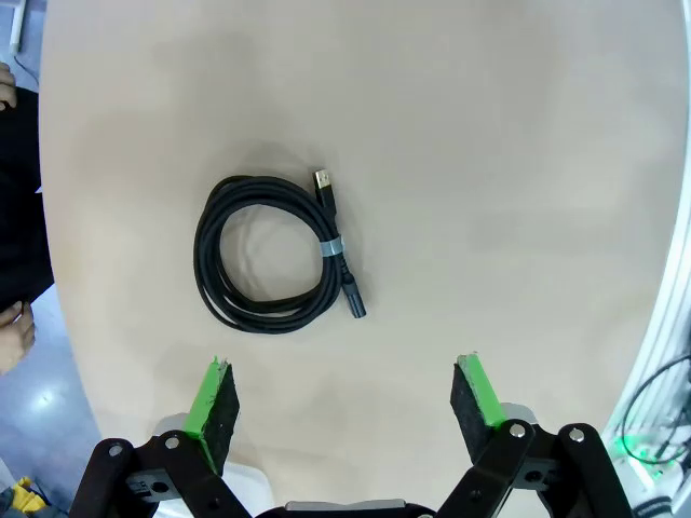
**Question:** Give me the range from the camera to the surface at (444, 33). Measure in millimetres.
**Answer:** That's 235 mm.

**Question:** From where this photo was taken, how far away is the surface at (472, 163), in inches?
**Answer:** It's roughly 10.4 in from the lens.

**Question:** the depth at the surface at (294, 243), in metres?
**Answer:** About 0.297 m from the camera.

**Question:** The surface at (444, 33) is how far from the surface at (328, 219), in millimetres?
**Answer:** They're about 158 mm apart.

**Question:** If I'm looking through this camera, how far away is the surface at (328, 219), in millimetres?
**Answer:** I'd say 271 mm.

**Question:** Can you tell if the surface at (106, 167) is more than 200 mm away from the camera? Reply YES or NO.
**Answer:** YES

